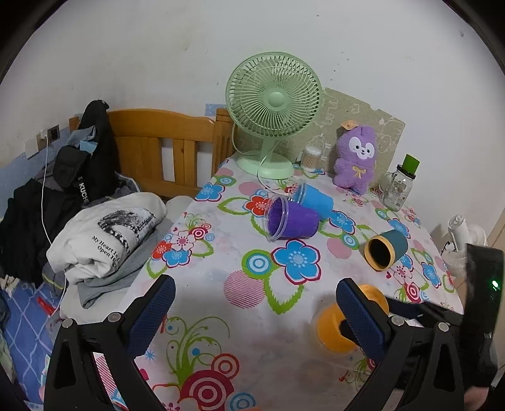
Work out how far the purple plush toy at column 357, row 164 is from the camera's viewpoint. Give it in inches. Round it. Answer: 20 inches.
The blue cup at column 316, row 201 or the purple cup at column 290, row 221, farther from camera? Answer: The blue cup.
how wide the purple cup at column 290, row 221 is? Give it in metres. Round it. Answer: 0.06 metres.
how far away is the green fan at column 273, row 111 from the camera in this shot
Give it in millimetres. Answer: 363 millimetres.
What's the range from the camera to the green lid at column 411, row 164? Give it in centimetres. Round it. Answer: 42 centimetres.
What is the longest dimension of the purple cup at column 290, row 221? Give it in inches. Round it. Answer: 4 inches.
